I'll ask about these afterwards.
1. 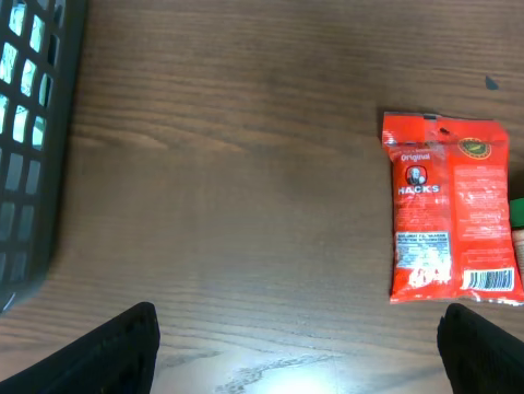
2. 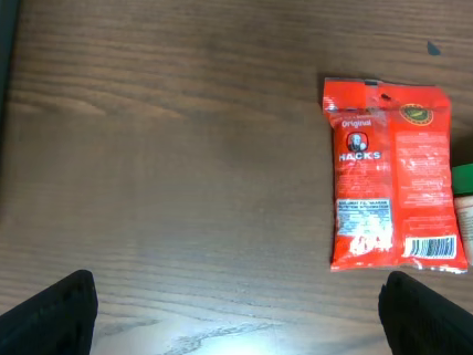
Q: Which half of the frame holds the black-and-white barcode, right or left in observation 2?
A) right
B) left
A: A
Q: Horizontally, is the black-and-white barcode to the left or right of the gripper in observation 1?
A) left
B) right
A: B
